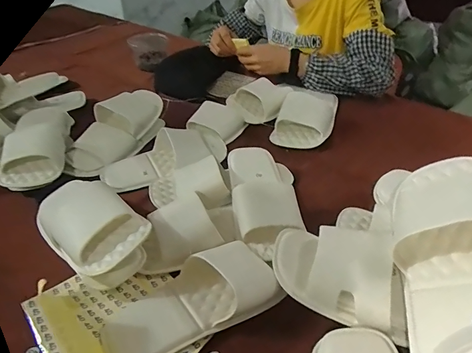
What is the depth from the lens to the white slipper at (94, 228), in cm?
50.0
